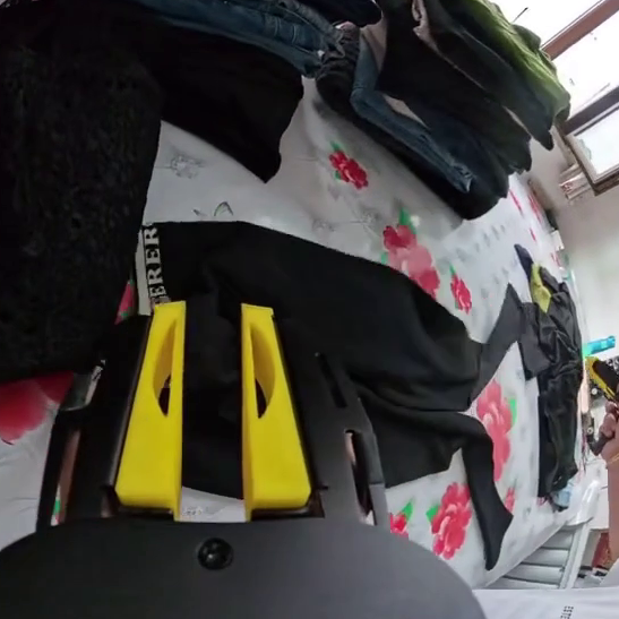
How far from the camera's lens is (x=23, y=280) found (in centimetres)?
14.5

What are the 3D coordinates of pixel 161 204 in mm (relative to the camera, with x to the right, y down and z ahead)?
(-156, -116, 307)

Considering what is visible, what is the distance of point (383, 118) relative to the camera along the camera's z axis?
571 mm

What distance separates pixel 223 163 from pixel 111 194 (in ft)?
0.68

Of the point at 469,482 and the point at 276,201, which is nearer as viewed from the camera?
the point at 276,201

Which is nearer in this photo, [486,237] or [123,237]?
[123,237]

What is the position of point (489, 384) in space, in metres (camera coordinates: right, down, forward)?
(0.403, 0.158, 0.651)

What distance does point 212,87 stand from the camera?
1.095ft

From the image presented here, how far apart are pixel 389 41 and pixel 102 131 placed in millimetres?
502

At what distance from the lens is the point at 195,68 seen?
0.31 m

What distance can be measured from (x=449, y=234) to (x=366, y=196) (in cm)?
29.1

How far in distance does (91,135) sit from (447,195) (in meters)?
0.77

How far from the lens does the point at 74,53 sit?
0.16 metres

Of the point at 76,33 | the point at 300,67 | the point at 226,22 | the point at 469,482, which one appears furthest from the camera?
the point at 469,482

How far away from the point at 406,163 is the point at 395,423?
565 millimetres

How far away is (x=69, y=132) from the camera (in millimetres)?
166

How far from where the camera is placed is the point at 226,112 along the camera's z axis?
0.36 metres

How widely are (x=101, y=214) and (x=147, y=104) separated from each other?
12.3cm

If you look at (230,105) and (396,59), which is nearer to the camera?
(230,105)

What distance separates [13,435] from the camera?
167mm

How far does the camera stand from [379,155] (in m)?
0.64

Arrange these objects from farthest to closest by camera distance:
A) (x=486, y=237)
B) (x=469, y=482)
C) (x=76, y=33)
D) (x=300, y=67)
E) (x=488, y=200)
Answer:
(x=486, y=237), (x=488, y=200), (x=469, y=482), (x=300, y=67), (x=76, y=33)

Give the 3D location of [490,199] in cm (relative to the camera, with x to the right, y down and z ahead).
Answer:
(46.8, -26.3, 72.9)
